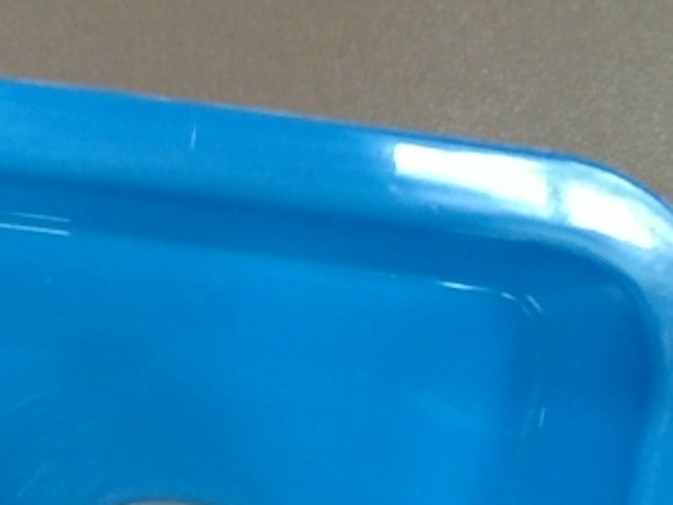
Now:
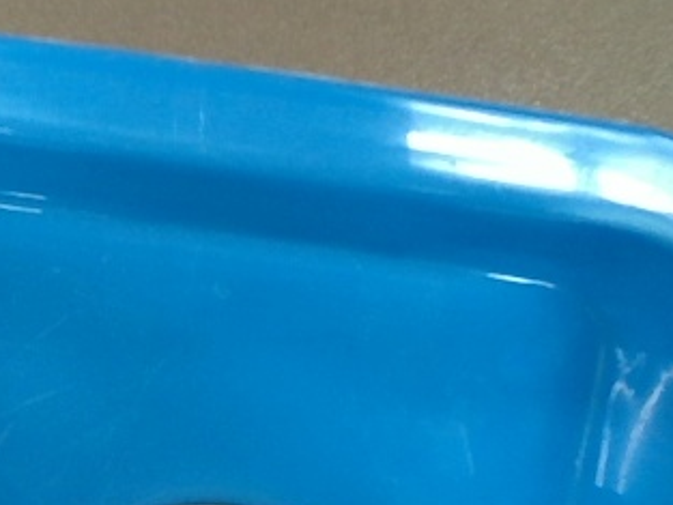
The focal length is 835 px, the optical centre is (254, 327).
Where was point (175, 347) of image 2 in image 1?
[155, 350]
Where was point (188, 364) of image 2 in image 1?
[167, 365]
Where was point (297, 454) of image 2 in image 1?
[267, 446]
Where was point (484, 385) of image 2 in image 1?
[435, 382]
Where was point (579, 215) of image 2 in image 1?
[511, 232]
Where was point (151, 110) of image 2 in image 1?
[128, 143]
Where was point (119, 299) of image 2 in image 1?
[104, 307]
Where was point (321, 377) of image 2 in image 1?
[288, 376]
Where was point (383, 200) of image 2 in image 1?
[336, 219]
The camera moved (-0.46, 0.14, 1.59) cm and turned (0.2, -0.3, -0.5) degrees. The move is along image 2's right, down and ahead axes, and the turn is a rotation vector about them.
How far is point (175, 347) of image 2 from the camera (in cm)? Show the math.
In image 1: (155, 350)
Lens distortion: small
With the camera's turn undone = (155, 350) rotated by (-0.2, 0.3, 0.5) degrees = (159, 352)
Disparity in x = 159 − 175 = -16 px
Pixels from centre = 159 − 254 = -95 px
Depth = (focal length × move right − pixels from centre × move ahead) ÷ disparity = (835 × (-0.46) − (-95) × 1.59) ÷ (-16) = (-384.1 − (-151.05)) ÷ (-16) = -233.05 ÷ (-16) = 14.6 cm
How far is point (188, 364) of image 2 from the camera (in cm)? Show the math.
In image 1: (167, 365)
Lens distortion: small
With the camera's turn undone = (167, 365) rotated by (-0.2, 0.3, 0.5) degrees = (171, 367)
Disparity in x = 171 − 188 = -17 px
Pixels from centre = 171 − 254 = -83 px
Depth = (focal length × move right − pixels from centre × move ahead) ÷ disparity = (835 × (-0.46) − (-83) × 1.59) ÷ (-17) = (-384.1 − (-131.97)) ÷ (-17) = -252.13 ÷ (-17) = 14.8 cm
